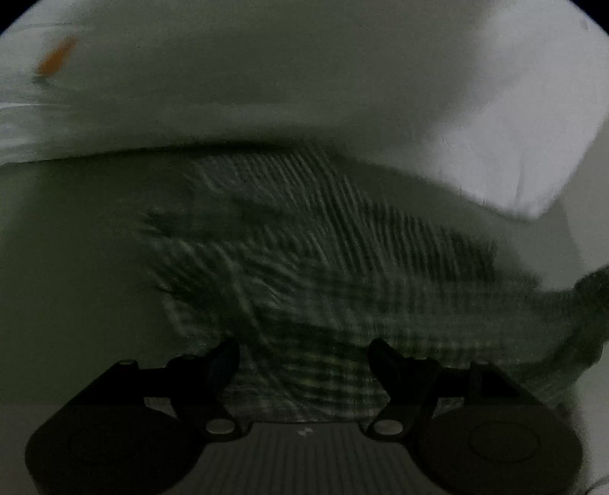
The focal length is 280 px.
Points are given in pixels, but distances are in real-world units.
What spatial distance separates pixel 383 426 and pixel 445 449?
17 mm

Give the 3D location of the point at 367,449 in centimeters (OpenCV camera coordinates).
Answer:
(1.3, 3.9, 5.2)

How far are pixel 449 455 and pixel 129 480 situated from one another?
0.215 feet

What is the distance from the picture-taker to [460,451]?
4.6 centimetres

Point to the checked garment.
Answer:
(343,274)

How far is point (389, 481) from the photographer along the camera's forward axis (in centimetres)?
4.2

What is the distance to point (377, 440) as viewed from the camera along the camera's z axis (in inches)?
2.16

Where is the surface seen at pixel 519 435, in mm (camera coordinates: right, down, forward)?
(50, 39, 45)

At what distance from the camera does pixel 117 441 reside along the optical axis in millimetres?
46

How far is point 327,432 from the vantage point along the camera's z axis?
5.8 cm

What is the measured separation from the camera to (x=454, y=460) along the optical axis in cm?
4.4

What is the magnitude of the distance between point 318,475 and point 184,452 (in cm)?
2.9

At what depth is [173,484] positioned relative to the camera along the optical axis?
3.8 centimetres

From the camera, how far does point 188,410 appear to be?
2.51 inches
